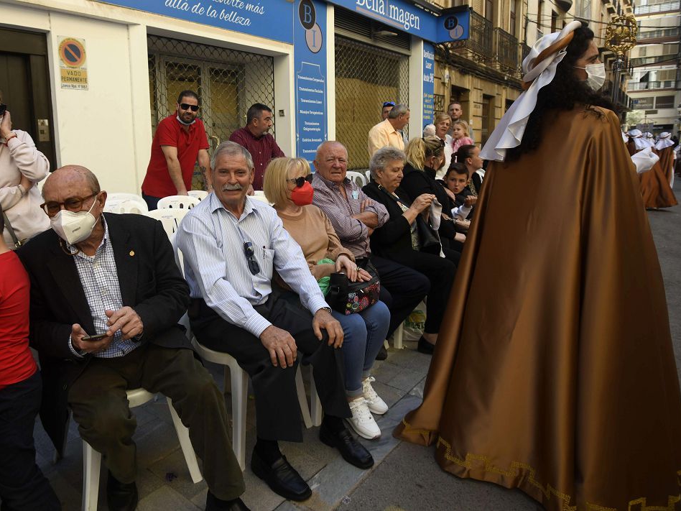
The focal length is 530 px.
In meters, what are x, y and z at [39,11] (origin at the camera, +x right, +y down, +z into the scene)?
(-2.65, -2.15, 4.72)

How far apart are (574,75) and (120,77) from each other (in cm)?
462

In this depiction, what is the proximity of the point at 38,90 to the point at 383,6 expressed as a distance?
253 inches

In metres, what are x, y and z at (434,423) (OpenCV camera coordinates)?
(0.47, 0.83, 2.63)

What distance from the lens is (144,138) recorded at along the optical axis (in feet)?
18.6

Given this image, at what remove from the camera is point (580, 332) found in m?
2.17

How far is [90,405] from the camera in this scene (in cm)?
207

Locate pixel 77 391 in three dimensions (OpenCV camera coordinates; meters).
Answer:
(-1.04, 0.53, 2.11)

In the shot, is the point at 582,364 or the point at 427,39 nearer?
the point at 582,364

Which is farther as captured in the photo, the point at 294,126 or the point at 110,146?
the point at 294,126

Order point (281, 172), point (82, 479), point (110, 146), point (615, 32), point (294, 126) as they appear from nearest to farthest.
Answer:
point (82, 479) < point (281, 172) < point (110, 146) < point (294, 126) < point (615, 32)

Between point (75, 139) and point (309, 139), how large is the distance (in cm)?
368

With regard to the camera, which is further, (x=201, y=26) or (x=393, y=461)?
(x=201, y=26)

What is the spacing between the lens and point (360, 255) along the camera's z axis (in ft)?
12.0

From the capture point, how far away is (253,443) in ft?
9.02

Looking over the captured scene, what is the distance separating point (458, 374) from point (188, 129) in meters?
3.66

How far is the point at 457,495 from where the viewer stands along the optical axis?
2302 mm

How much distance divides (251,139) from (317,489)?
3939mm

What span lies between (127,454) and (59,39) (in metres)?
4.25

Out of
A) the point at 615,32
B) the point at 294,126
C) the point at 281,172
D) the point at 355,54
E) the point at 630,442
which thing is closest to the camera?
the point at 630,442

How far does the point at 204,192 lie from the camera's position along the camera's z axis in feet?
15.4

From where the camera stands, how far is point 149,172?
502cm

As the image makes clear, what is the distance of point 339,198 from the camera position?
12.1 feet
